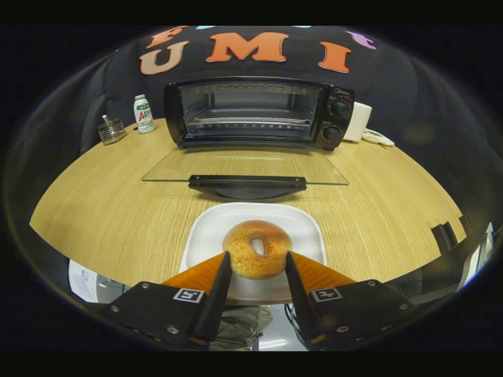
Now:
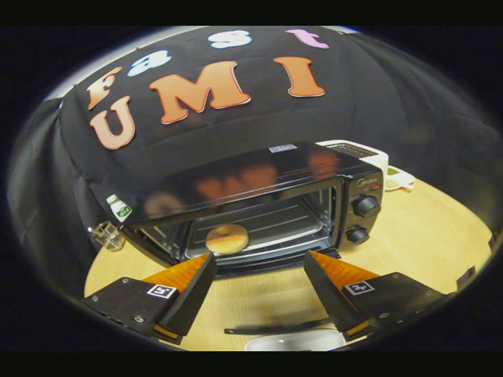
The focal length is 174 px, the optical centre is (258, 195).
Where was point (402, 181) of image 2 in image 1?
[382, 140]
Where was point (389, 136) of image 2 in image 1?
[389, 123]
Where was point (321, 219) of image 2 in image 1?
[306, 117]
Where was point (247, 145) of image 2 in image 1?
hidden
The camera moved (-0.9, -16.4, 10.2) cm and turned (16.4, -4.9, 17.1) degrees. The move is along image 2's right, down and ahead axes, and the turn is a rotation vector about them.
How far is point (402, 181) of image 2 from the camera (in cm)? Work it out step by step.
Match in image 1: (382, 140)
Lens distortion: too large to triangulate
Estimated depth: about 40.9 cm
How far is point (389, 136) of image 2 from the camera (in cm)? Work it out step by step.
Match in image 1: (389, 123)
Lens distortion: too large to triangulate
Estimated depth: about 67.9 cm
